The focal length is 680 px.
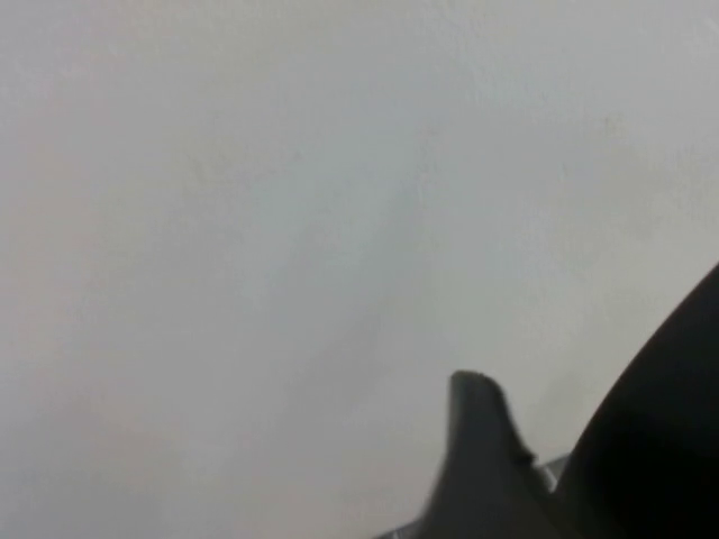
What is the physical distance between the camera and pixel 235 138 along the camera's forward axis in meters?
0.23

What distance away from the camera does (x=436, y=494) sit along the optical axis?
7.1 centimetres

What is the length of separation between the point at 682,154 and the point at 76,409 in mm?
274

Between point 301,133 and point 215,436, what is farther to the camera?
point 215,436

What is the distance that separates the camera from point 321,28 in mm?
217

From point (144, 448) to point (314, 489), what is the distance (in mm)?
98

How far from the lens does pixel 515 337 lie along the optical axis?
33.1cm

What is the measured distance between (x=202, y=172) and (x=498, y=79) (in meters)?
0.11

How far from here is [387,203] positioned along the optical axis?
10.35 inches

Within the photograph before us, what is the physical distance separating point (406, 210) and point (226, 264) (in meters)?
0.07

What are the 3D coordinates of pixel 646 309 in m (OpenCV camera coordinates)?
(0.148, 0.016, 0.345)

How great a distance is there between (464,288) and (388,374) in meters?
0.06

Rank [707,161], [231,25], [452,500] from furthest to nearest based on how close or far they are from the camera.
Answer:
[707,161]
[231,25]
[452,500]

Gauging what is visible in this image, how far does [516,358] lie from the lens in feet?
1.12

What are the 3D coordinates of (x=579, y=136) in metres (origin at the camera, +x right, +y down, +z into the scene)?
(0.088, -0.055, 0.265)

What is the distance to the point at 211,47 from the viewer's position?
213 millimetres

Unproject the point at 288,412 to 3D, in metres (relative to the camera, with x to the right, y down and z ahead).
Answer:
(-0.030, 0.064, 0.322)

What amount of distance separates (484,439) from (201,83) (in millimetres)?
171

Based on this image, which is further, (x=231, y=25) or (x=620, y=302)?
(x=620, y=302)

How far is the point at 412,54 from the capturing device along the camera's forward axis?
0.23 meters

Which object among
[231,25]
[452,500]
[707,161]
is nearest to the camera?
[452,500]

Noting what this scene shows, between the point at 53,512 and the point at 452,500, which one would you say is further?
the point at 53,512

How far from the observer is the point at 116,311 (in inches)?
10.38
